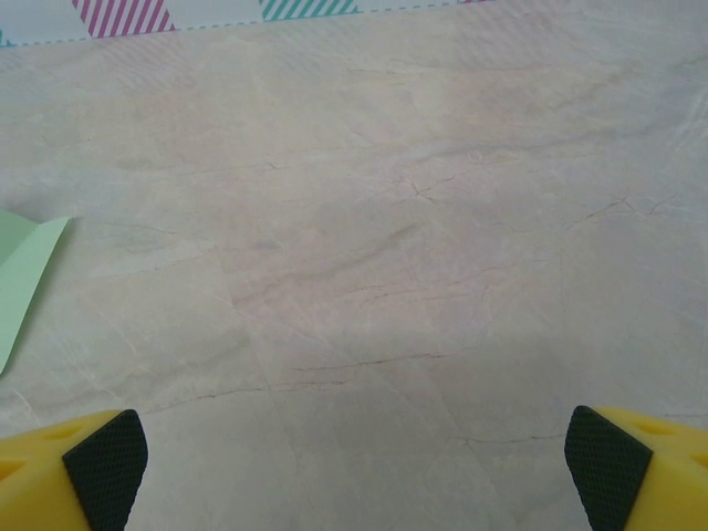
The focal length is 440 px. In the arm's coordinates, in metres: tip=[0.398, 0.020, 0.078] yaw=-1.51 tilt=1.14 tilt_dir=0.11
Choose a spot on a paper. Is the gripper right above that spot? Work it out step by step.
Paper: pixel (28, 242)
Going straight down, the gripper lands at: (375, 497)
Offset right in the image ≈ -0.187 m
Offset up in the image ≈ 0.131 m
Image right, in the arm's axes = (cos(yaw), sin(yaw)) = (cos(-1.51), sin(-1.51)) = (0.061, -0.998)
Image up, in the arm's axes = (-sin(yaw), cos(yaw)) = (0.998, 0.061)
Move = offset right × image right + offset up × image up = -0.187 × (0.061, -0.998) + 0.131 × (0.998, 0.061) = (0.119, 0.195) m
Goal = tip + move = (0.398, 0.020) + (0.119, 0.195) = (0.517, 0.215) m
Length of the move = √(0.119² + 0.195²) = 0.228 m
Lined up (within 0.02 m)? 0.228 ≥ 0.02, so no
